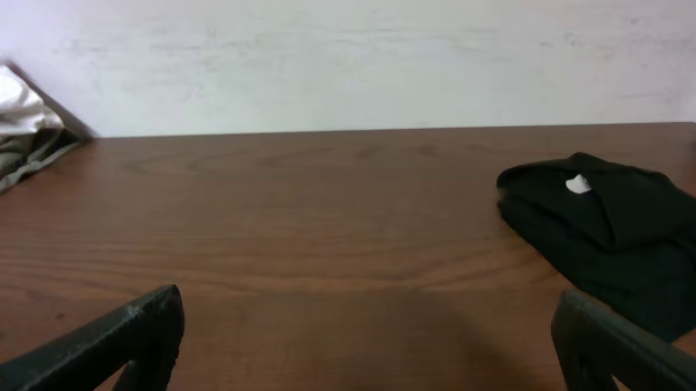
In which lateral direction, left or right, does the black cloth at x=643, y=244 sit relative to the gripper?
right
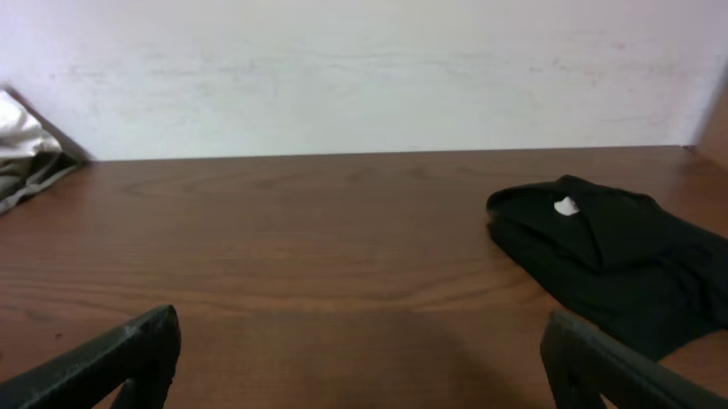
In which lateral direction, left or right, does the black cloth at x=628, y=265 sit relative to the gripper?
right
